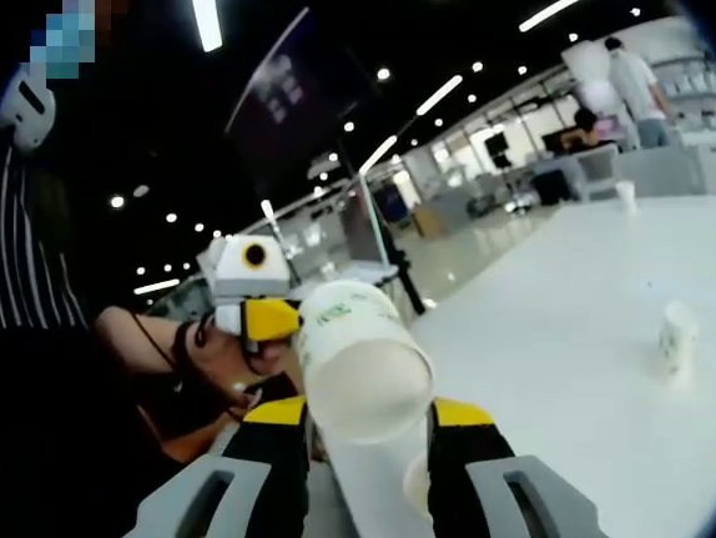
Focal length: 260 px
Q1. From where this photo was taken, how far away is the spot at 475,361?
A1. 1.3 ft

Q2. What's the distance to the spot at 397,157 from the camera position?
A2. 17.0 ft

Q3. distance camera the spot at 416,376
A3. 0.3 ft

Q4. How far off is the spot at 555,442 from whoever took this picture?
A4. 0.6 ft

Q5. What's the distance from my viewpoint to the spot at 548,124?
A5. 11.6 ft

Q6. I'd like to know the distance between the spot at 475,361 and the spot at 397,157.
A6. 17.8 ft

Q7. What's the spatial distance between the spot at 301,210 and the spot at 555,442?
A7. 18.3 ft

